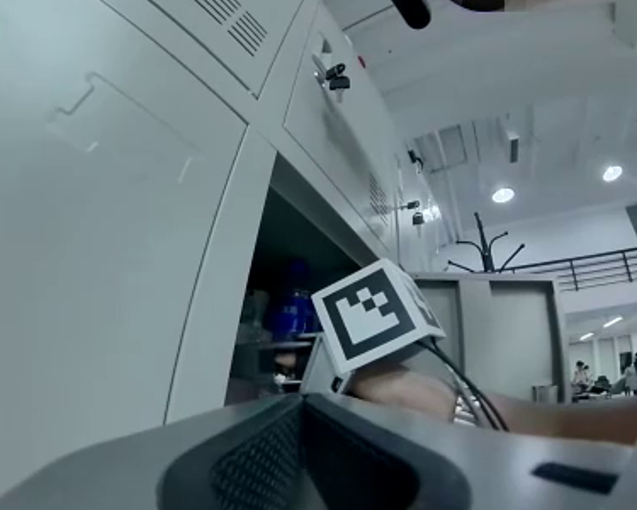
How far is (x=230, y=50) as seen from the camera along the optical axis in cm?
15.5

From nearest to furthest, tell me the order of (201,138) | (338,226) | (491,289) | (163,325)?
(163,325)
(201,138)
(338,226)
(491,289)

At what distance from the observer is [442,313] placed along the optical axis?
32.8cm

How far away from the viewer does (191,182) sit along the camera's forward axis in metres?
0.116

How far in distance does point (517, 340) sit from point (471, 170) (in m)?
5.747

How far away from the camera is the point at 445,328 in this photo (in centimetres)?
31.8

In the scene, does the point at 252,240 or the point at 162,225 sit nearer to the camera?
the point at 162,225

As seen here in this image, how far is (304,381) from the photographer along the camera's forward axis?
163 mm

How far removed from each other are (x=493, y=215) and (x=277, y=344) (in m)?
7.192

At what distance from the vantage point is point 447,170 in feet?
16.366

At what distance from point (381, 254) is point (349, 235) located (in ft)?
0.263

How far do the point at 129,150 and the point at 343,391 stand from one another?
181 mm

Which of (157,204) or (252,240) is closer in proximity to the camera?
(157,204)

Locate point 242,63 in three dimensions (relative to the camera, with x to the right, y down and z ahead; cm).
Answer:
(-5.4, -14.5, 16.4)

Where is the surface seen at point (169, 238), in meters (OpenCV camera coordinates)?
(-0.065, -0.008, 0.101)

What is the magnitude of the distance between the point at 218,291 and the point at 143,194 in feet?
0.187

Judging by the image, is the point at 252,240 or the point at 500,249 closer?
the point at 252,240

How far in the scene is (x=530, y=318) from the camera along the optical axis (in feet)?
0.986

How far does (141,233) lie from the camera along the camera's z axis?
3.58 inches

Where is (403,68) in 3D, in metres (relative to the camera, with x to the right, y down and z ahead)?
(0.542, -1.151, 1.389)

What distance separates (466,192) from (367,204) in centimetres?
621.8

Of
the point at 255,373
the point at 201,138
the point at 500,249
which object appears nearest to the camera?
the point at 201,138

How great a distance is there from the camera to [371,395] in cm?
17.3
